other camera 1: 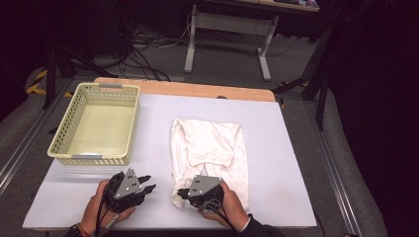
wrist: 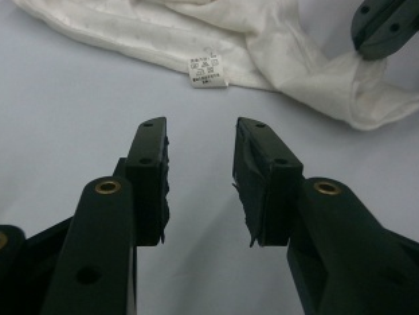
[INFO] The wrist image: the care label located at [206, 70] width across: 2.1 cm
